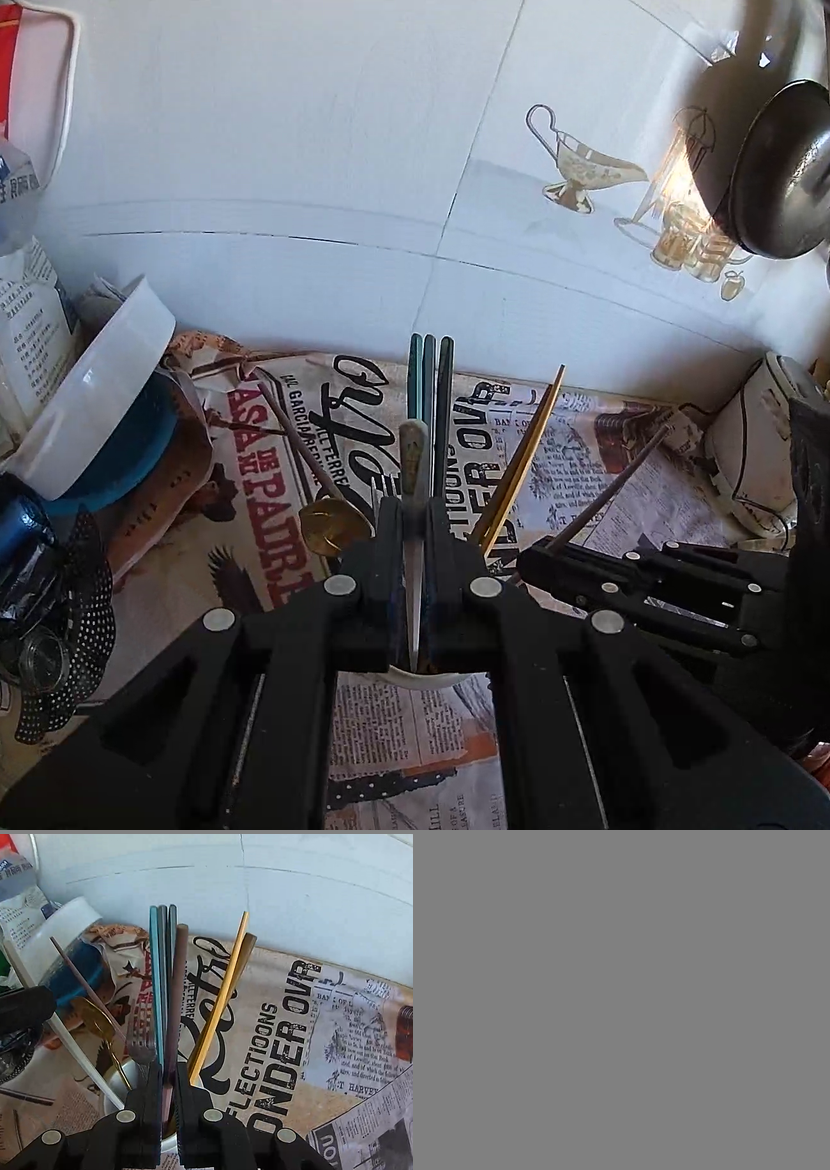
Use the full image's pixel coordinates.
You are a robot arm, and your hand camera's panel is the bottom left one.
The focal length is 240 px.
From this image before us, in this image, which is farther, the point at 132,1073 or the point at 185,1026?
the point at 185,1026

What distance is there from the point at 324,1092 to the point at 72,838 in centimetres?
50.5

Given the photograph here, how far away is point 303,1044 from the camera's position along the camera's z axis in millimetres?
288

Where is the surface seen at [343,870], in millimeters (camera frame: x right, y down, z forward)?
(165, -149, 207)

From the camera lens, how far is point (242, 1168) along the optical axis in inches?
2.11

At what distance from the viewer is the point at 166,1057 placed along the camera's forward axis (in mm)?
123

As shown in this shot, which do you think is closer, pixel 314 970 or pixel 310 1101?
pixel 310 1101

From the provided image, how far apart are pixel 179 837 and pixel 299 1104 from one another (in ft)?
1.145

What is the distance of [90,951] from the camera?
0.333 metres

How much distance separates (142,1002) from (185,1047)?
0.357 feet

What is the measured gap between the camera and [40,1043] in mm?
298

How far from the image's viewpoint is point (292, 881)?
0.247 meters

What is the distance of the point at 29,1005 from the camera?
81 millimetres

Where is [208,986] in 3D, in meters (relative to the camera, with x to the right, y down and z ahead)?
(0.004, -0.024, 0.366)

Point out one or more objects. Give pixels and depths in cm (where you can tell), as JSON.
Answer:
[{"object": "gold spoon", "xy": [98, 1023], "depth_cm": 17.7}, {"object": "brown chopstick", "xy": [179, 996]}, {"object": "newspaper-print cloth", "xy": [342, 1065], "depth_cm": 26.2}, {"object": "fork", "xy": [140, 1036]}, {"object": "white utensil cup", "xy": [170, 1144], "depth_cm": 15.2}]

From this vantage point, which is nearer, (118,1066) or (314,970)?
(118,1066)

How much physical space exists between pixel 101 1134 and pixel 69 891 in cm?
44.7

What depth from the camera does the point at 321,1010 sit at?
0.317 metres
